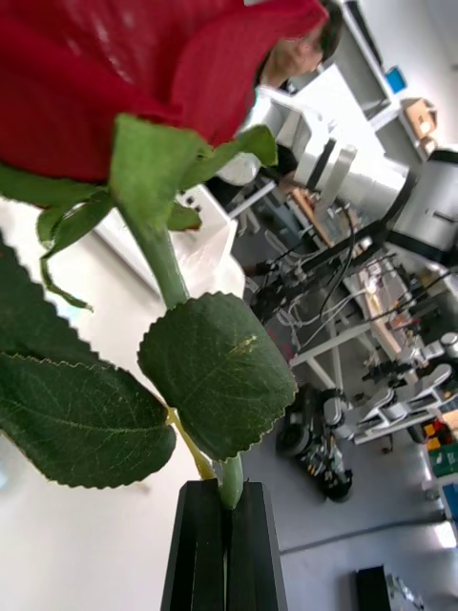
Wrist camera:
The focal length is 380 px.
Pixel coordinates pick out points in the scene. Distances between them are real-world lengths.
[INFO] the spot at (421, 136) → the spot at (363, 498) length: 4.2m
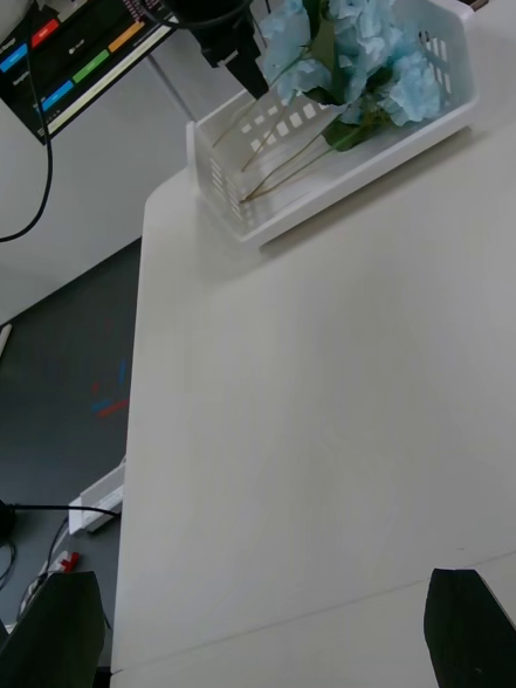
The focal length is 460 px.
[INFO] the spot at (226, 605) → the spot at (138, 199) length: 2.5m
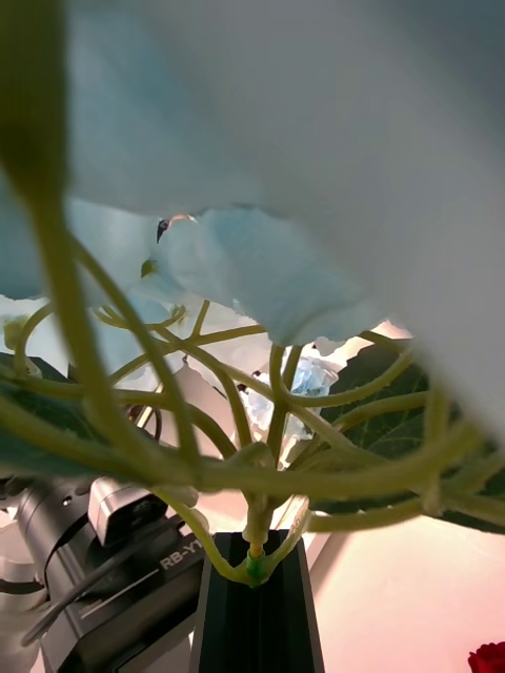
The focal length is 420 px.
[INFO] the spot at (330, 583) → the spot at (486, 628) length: 0.2m
